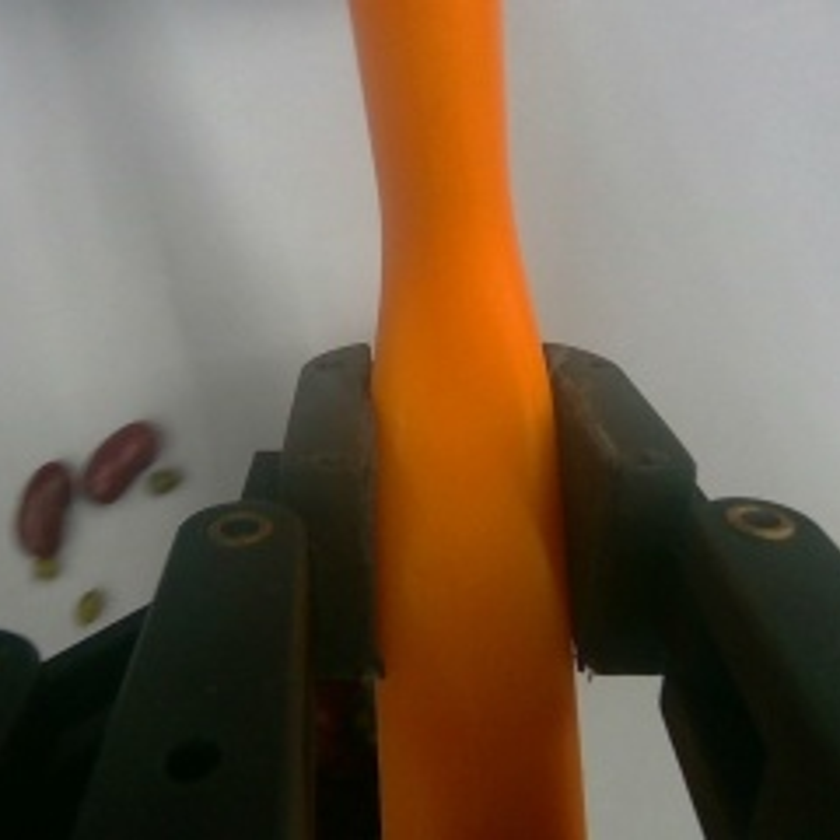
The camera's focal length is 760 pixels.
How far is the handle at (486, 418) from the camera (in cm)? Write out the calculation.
True span: about 2.0 cm
Edges: (375, 424), (553, 415)
Span in pixels = sqrt((553 - 375)^2 + (424 - 415)^2) = 178 px
Depth = focal length * true span / span in pixels = 760 * 2.0 / 178 = 8.5 cm
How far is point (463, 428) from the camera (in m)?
0.080
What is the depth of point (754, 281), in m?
0.184
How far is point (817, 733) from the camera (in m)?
0.050
